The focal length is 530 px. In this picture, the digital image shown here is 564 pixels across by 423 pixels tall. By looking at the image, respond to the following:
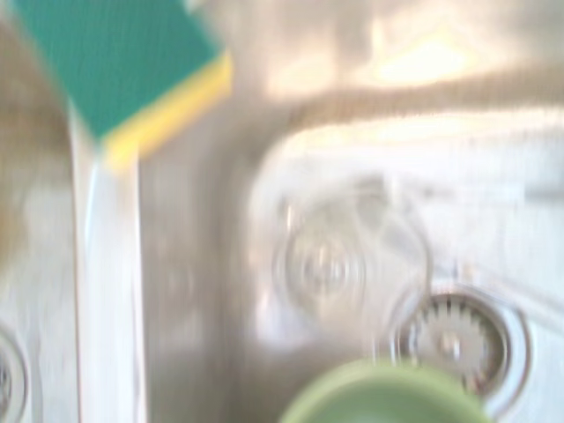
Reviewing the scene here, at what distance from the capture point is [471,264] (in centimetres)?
39.3

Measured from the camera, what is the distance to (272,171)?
0.399 meters

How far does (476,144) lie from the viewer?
0.400 m

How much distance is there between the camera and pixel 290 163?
0.400 meters

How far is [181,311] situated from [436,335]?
7.39 inches

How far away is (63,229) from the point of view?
40.0cm

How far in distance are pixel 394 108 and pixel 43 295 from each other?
11.75 inches

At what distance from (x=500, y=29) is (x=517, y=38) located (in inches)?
0.59

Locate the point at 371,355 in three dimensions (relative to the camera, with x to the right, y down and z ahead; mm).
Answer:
(60, 104, 389)

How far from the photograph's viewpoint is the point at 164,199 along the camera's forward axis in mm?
396

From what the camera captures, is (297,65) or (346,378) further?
(297,65)

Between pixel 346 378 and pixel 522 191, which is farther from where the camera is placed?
pixel 522 191

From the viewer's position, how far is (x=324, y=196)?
398 mm

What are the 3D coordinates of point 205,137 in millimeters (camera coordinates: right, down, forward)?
(-63, -58, 401)

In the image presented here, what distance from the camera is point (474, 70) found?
0.404 metres

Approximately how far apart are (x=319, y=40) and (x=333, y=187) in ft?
0.372

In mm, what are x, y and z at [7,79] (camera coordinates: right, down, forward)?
(-215, -103, 405)

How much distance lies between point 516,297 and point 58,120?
36.7 cm

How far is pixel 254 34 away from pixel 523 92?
0.686 ft

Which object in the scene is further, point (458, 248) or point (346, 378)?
point (458, 248)

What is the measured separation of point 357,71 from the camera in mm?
404
